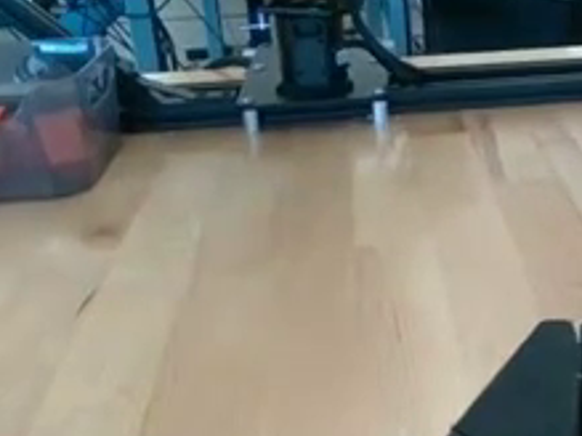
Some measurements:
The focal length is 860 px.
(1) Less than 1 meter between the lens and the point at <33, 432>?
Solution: yes
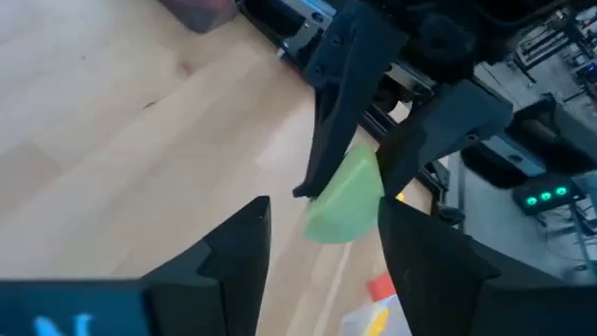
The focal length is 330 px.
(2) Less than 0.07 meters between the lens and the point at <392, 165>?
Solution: no
